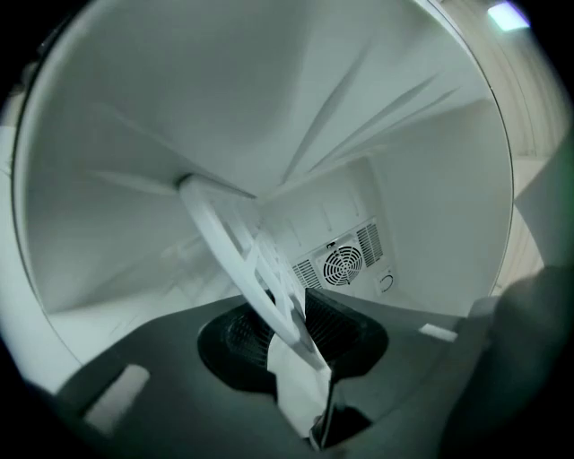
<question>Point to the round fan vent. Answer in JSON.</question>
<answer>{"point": [342, 264]}</answer>
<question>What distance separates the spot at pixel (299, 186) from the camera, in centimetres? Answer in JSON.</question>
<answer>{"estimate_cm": 20.7}</answer>
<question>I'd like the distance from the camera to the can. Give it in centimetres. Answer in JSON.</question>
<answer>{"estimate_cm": null}</answer>
